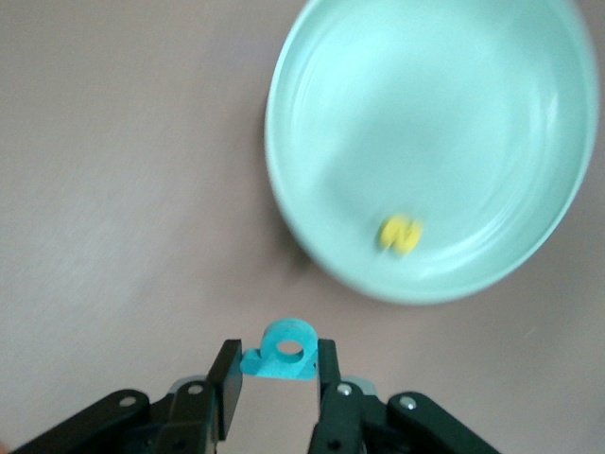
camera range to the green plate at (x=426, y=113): 22 cm
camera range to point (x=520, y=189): 24 cm
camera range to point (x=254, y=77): 21 cm
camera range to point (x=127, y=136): 21 cm
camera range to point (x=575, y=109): 22 cm
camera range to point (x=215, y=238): 22 cm
